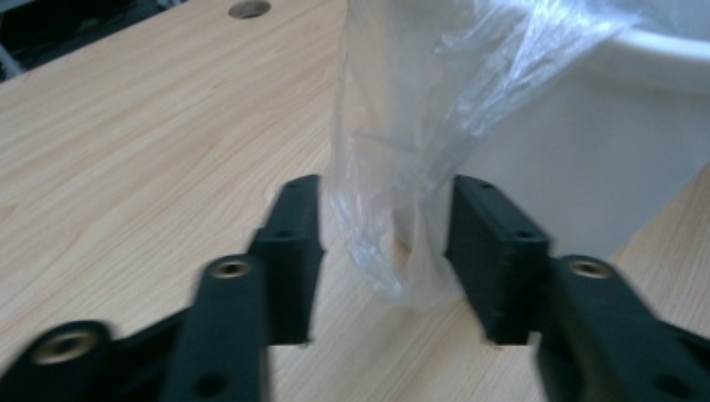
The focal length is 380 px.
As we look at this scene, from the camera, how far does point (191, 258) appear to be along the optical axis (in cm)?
23.4

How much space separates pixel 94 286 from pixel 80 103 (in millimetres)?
208

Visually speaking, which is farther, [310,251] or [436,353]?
[436,353]

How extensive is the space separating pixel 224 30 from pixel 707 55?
0.430 metres

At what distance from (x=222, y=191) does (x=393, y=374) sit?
0.165 meters

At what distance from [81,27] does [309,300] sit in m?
2.368

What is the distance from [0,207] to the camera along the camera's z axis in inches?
10.64

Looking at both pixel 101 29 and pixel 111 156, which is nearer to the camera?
pixel 111 156

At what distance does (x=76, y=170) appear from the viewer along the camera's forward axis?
0.289m

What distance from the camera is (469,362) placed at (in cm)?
18.6

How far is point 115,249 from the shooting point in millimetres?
241

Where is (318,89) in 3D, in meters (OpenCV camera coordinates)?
(-0.032, -0.098, 0.337)

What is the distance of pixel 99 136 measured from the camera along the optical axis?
0.314m

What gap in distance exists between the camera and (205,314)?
0.200 ft

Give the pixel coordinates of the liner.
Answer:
(397,184)

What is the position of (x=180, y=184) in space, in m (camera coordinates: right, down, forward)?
(-0.125, -0.012, 0.274)

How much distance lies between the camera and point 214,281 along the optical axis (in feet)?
0.227

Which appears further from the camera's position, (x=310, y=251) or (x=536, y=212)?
(x=536, y=212)
